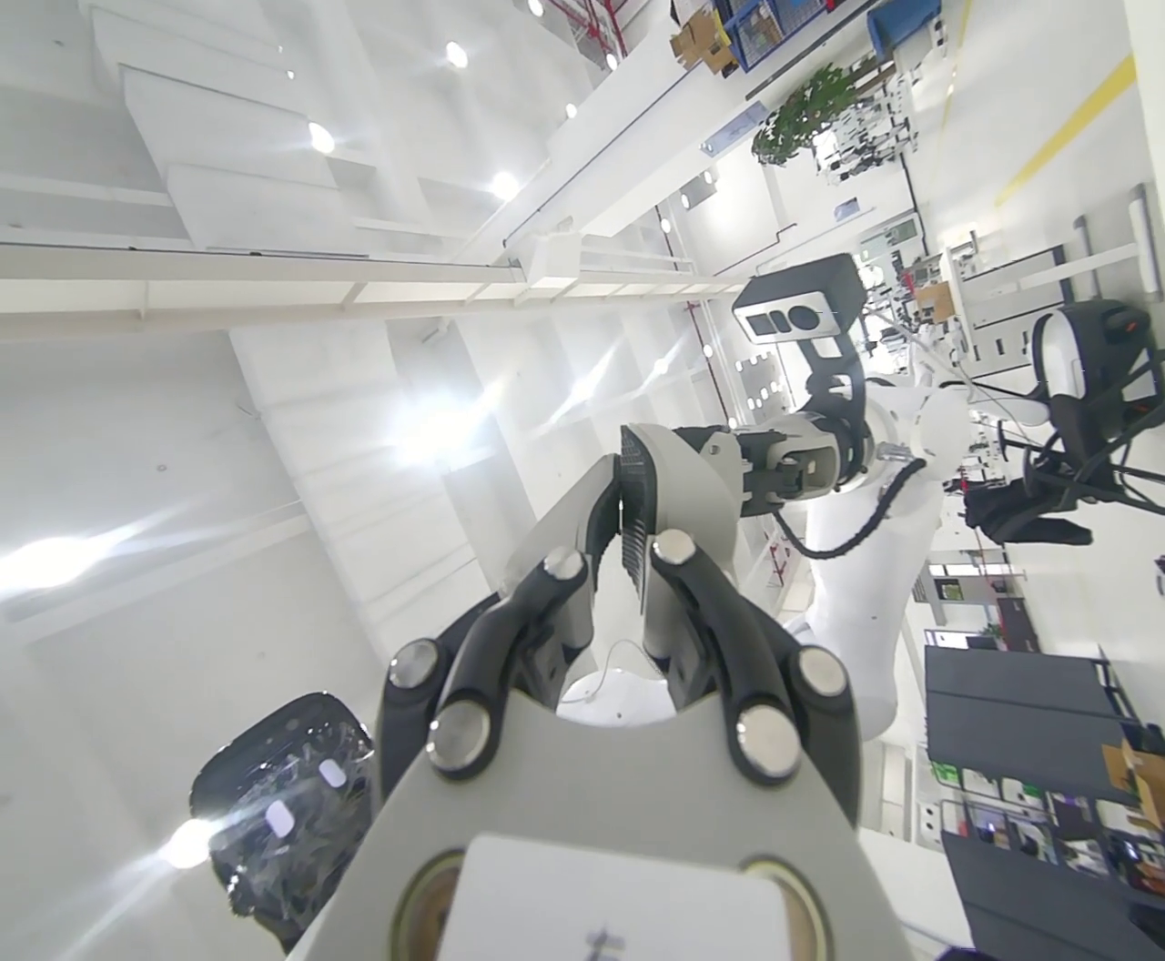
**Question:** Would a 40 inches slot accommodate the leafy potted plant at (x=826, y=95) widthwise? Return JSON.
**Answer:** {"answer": true}

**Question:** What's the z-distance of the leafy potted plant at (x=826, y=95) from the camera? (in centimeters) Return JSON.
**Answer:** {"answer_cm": 433.8}

